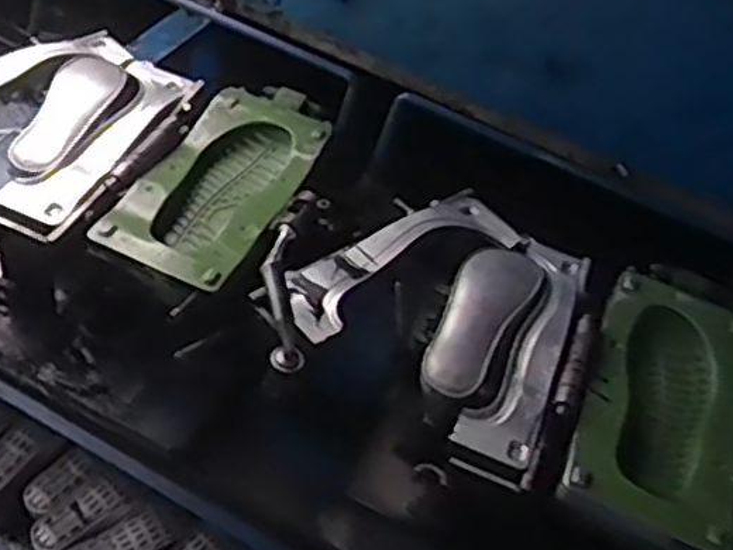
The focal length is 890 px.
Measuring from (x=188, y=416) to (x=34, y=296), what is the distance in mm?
256

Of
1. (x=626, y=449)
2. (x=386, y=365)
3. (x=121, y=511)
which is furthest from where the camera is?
(x=121, y=511)

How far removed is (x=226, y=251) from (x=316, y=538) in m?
0.35

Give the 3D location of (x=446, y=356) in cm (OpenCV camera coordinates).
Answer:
(8.7, 8.9, 98.6)

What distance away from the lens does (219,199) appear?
1154mm

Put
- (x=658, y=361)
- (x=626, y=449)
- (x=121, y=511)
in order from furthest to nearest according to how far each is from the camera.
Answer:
(x=121, y=511), (x=658, y=361), (x=626, y=449)

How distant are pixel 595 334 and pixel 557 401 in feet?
0.41

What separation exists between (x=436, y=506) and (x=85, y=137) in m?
0.64

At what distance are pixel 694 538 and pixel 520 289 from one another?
34.9 centimetres

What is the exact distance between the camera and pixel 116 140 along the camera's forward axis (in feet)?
3.72

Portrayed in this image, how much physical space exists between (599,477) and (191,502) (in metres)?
0.52

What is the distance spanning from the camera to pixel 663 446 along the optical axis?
100.7cm

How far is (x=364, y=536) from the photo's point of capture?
1.02 metres

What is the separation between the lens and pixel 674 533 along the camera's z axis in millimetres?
917

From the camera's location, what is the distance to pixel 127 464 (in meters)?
1.16

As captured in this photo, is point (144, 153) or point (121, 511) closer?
point (144, 153)

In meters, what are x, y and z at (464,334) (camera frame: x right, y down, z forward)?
(0.112, 0.069, 1.026)

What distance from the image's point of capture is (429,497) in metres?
1.03

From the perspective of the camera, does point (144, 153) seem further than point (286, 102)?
No

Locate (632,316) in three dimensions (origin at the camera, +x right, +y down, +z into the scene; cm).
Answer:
(33.1, 5.2, 113.2)

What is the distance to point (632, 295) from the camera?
3.782ft

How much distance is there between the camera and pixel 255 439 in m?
1.05
